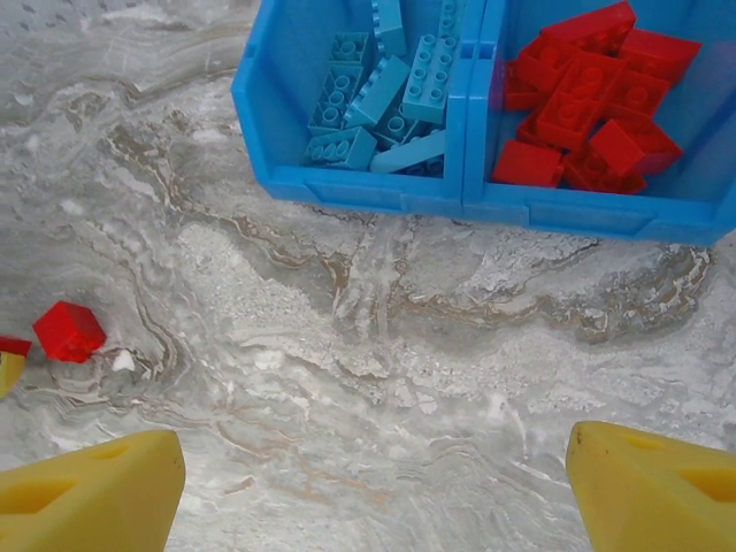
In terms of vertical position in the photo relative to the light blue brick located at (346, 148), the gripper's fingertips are further down.
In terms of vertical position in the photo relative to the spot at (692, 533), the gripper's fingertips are further up.
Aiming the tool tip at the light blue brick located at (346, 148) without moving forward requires 0.7 inches to the left and 0.6 inches up.
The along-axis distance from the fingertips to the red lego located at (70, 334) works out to 9.3 inches.
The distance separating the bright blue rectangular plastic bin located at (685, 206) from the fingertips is 10.0 inches.
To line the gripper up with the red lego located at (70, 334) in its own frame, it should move 9.5 inches to the left and 4.9 inches down.
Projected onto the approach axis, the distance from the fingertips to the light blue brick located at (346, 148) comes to 10.7 inches.
